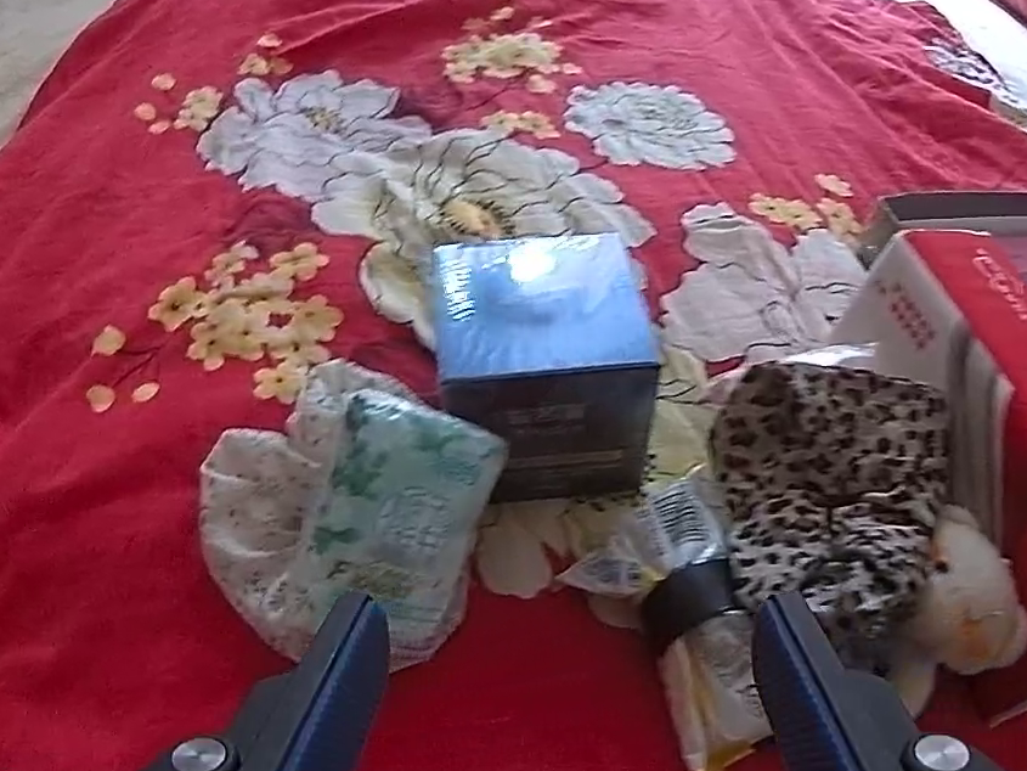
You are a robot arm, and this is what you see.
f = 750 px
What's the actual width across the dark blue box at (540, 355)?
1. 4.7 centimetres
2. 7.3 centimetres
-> 2.
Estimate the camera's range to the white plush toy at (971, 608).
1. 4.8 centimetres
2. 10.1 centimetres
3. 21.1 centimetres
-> 3.
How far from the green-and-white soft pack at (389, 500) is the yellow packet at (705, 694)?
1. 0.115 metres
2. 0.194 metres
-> 1.
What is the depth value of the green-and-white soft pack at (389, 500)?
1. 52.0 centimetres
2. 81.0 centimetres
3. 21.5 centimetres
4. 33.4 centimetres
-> 3.
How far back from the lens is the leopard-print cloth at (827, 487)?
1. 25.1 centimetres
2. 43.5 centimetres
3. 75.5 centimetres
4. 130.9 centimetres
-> 1.
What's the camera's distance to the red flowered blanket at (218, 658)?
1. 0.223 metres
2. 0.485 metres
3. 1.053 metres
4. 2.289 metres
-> 1.
